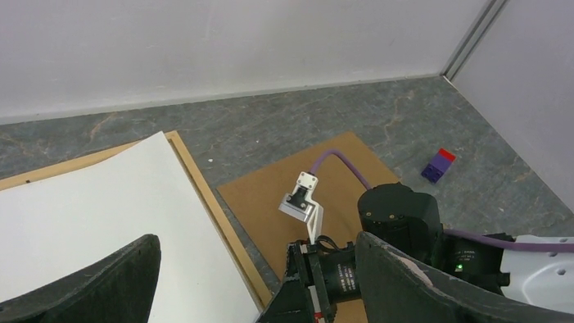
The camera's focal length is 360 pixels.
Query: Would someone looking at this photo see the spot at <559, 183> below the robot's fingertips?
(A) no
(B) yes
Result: (A) no
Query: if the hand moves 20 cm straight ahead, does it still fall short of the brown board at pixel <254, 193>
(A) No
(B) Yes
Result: (B) Yes
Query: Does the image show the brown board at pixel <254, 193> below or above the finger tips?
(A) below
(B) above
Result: (B) above
